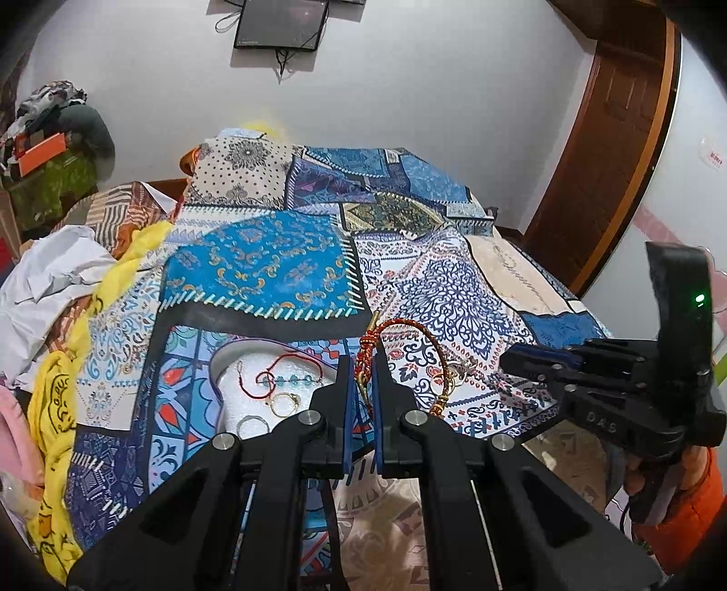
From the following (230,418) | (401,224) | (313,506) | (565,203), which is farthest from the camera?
(565,203)

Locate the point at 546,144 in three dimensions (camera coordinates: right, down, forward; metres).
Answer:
(1.410, -1.152, 1.591)

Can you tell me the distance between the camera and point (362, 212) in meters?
0.493

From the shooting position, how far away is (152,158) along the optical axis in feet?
3.463

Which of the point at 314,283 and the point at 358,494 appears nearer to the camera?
the point at 358,494

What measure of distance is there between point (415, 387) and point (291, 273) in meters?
0.183

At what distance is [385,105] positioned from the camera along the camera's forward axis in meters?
1.257

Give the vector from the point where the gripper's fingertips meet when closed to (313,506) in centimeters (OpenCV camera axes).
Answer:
(-3.2, 9.9, 0.5)

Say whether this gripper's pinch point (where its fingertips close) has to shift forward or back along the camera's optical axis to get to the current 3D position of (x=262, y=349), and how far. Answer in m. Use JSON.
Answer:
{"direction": "forward", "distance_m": 0.072}

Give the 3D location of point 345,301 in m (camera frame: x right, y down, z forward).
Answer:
(-0.020, 0.008, 0.301)

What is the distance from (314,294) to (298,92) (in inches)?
51.97

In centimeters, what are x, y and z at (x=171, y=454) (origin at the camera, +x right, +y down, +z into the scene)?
(-13.6, 11.3, 13.7)

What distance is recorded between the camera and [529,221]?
205.3cm

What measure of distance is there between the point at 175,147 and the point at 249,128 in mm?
426

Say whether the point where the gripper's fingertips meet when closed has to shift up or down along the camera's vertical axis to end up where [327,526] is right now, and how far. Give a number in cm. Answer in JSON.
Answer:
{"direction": "down", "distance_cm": 10.8}

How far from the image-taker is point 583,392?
10.1 centimetres

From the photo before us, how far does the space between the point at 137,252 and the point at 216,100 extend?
1.142 metres

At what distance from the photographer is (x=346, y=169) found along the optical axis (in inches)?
28.96

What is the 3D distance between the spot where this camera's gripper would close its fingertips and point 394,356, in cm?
9.3

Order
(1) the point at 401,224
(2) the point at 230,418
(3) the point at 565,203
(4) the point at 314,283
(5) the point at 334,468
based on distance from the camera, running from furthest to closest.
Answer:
1. (3) the point at 565,203
2. (1) the point at 401,224
3. (4) the point at 314,283
4. (2) the point at 230,418
5. (5) the point at 334,468

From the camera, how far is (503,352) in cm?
23.3

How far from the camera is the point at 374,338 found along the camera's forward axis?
15.3 centimetres

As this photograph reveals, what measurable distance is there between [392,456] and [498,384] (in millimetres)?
173

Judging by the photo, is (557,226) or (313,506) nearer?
(313,506)

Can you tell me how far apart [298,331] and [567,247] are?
2.029 m

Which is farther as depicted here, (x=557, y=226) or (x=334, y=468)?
(x=557, y=226)

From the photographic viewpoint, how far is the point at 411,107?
50.92 inches
